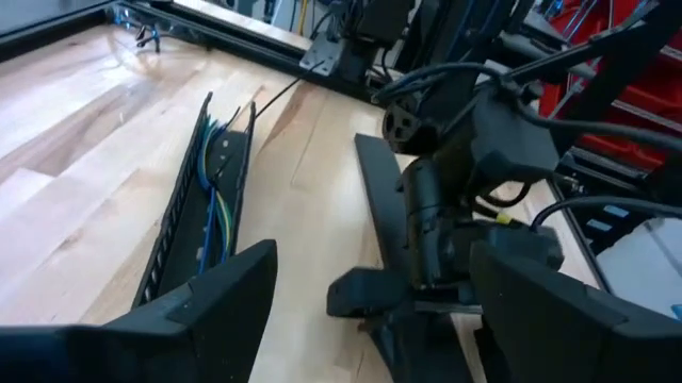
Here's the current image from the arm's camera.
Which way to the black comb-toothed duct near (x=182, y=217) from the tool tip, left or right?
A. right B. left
B.
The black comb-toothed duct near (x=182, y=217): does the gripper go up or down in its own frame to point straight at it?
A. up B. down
B.
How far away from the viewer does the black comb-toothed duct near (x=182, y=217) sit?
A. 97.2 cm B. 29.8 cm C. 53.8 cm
B.
